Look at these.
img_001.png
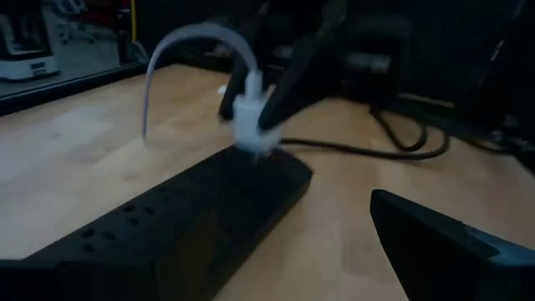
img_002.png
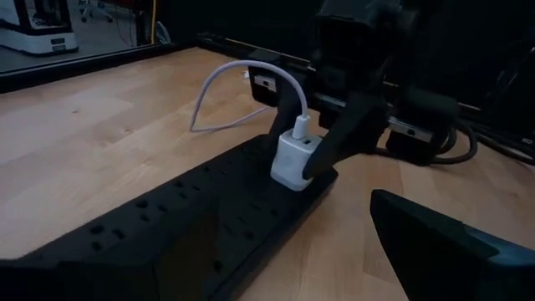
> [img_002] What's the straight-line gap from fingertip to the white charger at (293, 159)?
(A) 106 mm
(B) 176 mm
A
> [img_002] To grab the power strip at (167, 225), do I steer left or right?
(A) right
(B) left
B
